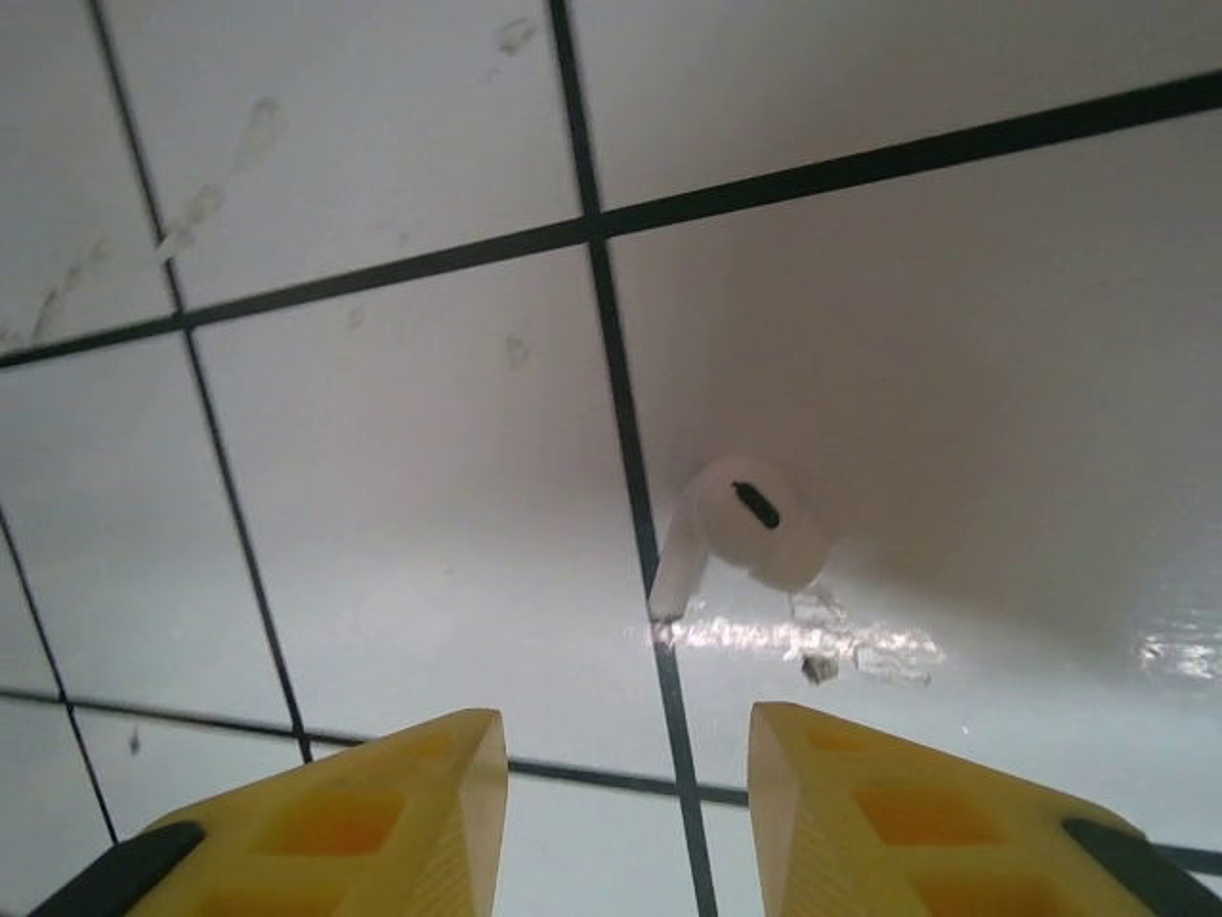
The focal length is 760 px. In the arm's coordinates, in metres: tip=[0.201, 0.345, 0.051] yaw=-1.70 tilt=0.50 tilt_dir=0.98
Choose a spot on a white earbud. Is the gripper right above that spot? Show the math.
White earbud: pixel (739, 514)
Going straight down, the gripper lands at: (722, 622)
Gap right in the picture ≈ 0.003 m
Gap up in the picture ≈ 0.019 m
Picture right, in the arm's axes = (cos(yaw), sin(yaw)) = (cos(-1.70), sin(-1.70)) = (-0.129, -0.992)
Picture up, in the arm's axes = (-sin(yaw), cos(yaw)) = (0.992, -0.129)
Move = gap right * picture right + gap up * picture up = 0.003 * (-0.129, -0.992) + 0.019 * (0.992, -0.129) = (0.018, -0.005) m
Goal = tip + move = (0.201, 0.345) + (0.018, -0.005) = (0.219, 0.340) m
Distance to move = sqrt(0.018^2 + (-0.005)^2) = 0.019 m
Lined up (within 0.02 m)? 0.019 < 0.02, so yes
